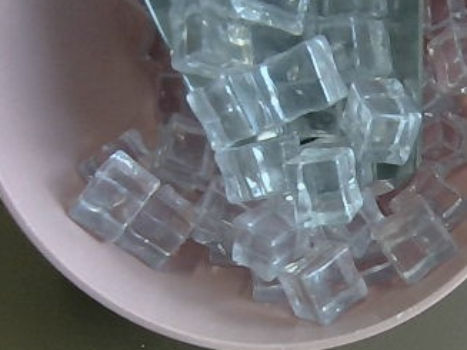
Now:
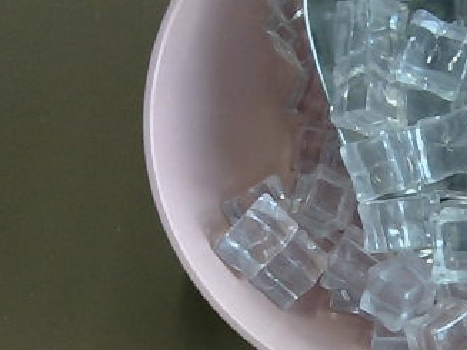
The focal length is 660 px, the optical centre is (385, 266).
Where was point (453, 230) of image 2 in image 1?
[315, 171]
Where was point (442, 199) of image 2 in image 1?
[304, 139]
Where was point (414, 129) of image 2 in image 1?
[261, 68]
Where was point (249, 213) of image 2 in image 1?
[98, 174]
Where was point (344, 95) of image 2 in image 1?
[183, 37]
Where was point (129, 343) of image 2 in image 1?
[12, 319]
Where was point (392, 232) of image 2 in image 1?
[248, 179]
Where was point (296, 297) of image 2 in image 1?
[168, 255]
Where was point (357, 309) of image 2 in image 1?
[233, 261]
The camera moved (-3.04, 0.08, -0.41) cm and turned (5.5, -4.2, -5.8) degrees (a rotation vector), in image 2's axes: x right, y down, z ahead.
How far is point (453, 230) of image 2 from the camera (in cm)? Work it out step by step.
Match in image 1: (315, 171)
Lens distortion: small
With the camera's turn undone = (315, 171) rotated by (-5.5, 4.2, 5.8) degrees = (371, 231)
Disparity in x = 371 - 453 = -82 px
Pixels from centre = 371 - 385 = -14 px
Depth = (focal length * move right - pixels from centre * move ahead) / disparity = (660 * (-3.04) - (-14) * (-0.41)) / (-82) = (-2006.4 - 5.74) / (-82) = -2012.14 / (-82) = 24.5 cm
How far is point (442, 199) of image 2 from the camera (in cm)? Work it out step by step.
Match in image 1: (304, 139)
Lens distortion: small
With the camera's turn undone = (304, 139) rotated by (-5.5, 4.2, 5.8) degrees = (363, 199)
Disparity in x = 363 - 442 = -79 px
Pixels from centre = 363 - 385 = -22 px
Depth = (focal length * move right - pixels from centre * move ahead) / disparity = (660 * (-3.04) - (-22) * (-0.41)) / (-79) = (-2006.4 - 9.02) / (-79) = -2015.42 / (-79) = 25.5 cm
